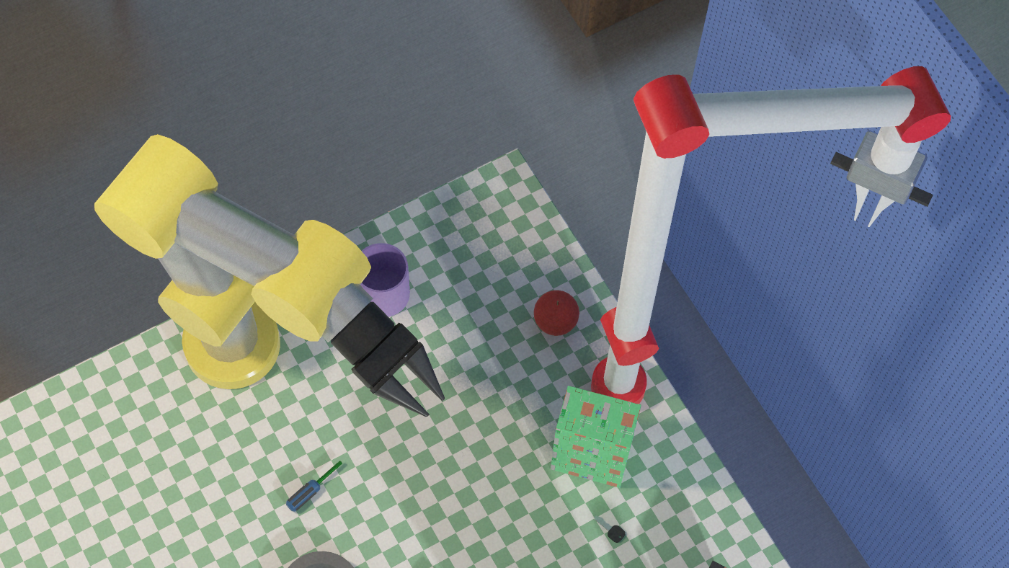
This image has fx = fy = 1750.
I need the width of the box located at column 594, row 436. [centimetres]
10 centimeters
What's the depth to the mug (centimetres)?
256 centimeters
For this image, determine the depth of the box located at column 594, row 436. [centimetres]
229 centimeters
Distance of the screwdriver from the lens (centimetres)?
240 centimeters
